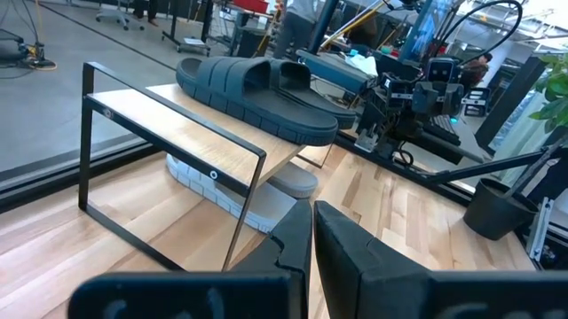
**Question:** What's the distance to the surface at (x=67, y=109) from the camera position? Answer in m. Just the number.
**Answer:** 1.989

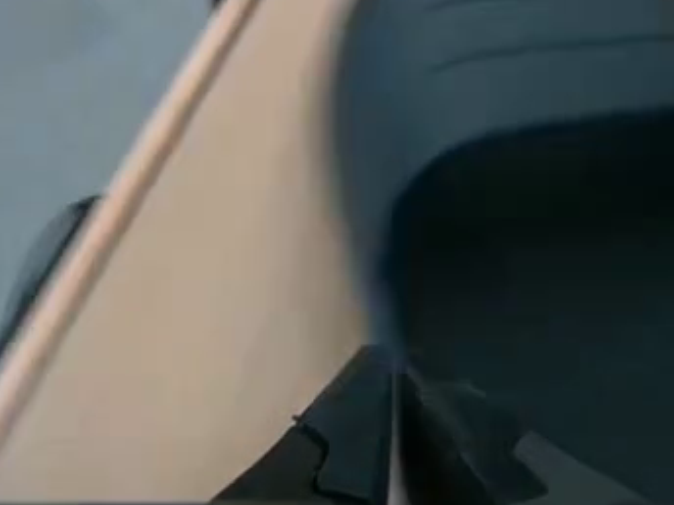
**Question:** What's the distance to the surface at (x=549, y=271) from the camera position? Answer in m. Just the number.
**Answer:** 0.143

